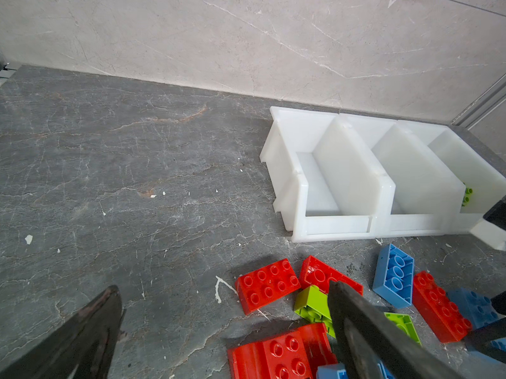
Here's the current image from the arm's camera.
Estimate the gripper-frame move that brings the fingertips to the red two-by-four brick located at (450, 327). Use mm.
249 millimeters to the right / 155 millimeters down / 78 millimeters forward.
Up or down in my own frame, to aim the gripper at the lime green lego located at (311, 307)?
Down.
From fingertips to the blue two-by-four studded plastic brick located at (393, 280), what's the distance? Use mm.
265 millimeters.
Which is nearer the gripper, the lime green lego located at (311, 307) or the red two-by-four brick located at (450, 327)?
The lime green lego.
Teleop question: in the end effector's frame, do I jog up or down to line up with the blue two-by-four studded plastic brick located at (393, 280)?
Down.
